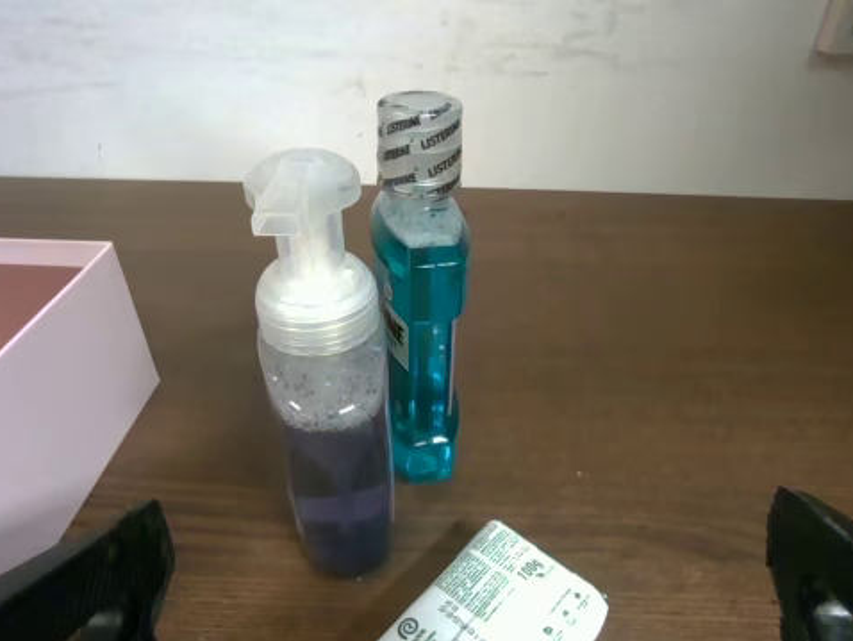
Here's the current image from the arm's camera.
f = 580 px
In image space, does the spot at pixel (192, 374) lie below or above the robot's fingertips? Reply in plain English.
The spot at pixel (192, 374) appears above the robot's fingertips in the photo.
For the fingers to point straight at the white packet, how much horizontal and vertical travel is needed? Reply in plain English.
The in-plane displacement between the gripper axis and the white packet amounts to 0.021 m to the right and 0.105 m down.
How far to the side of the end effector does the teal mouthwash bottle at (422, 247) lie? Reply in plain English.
The horizontal offset in the image from the tool tip to the teal mouthwash bottle at (422, 247) is 0.010 m to the left.
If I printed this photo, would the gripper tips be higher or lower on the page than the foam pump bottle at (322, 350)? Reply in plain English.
In the photo, the gripper tips appear lower than the foam pump bottle at (322, 350).
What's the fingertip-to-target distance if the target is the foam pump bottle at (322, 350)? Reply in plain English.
From the end effector fingertips to the foam pump bottle at (322, 350) it is 0.102 m.
